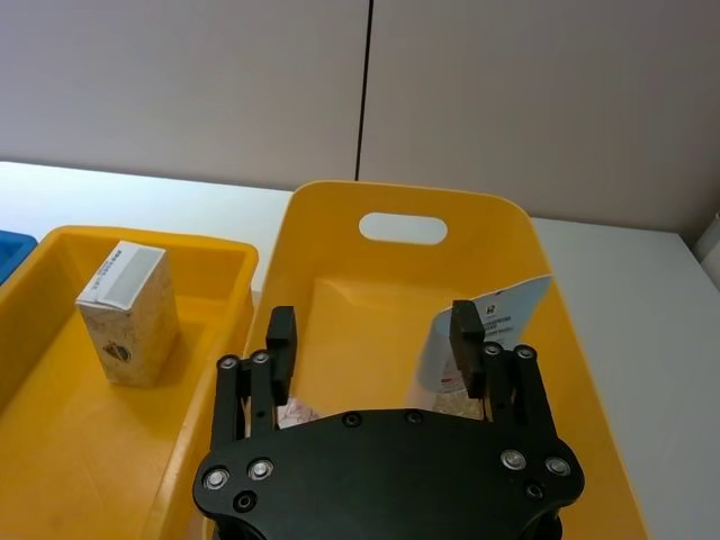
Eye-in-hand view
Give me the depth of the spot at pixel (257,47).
About 417 millimeters.
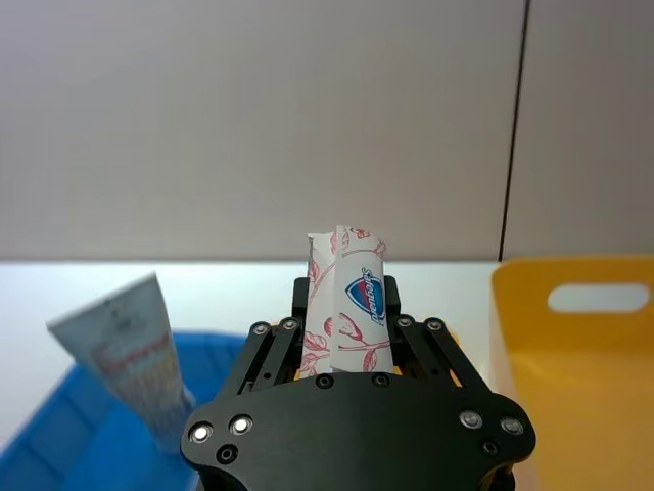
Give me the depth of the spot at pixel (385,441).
About 102 millimeters.
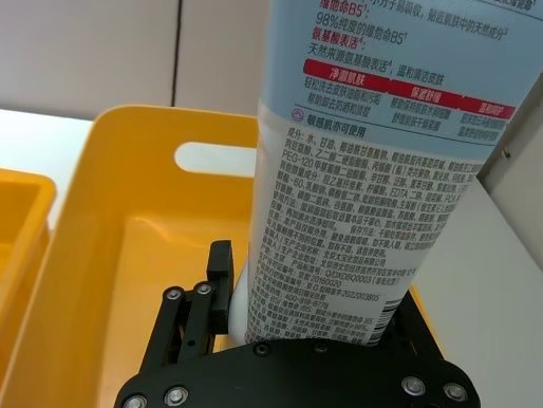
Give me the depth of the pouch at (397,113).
About 87 millimeters.
